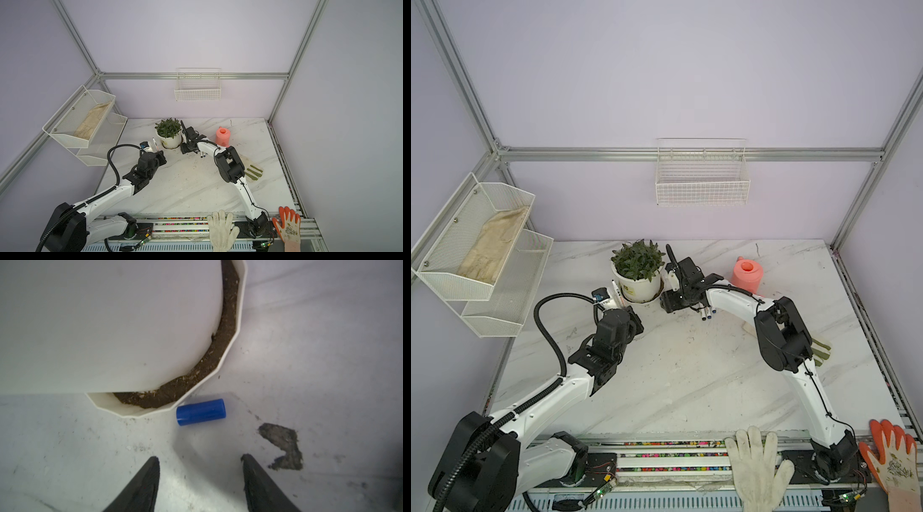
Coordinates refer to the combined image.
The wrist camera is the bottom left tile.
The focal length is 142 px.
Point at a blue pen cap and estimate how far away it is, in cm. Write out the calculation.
Position in the image: (200, 412)
Opposite edges: (175, 416), (225, 408)
Span in the image = sqrt((225 - 175)^2 + (416 - 408)^2) = 51 px
Actual span: about 3.5 cm
Distance = focal length * actual span / span in the image = 142 * 3.5 / 51 = 9.7 cm
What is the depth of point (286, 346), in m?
0.098
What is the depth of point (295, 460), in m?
0.090
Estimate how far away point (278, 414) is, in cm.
9.5
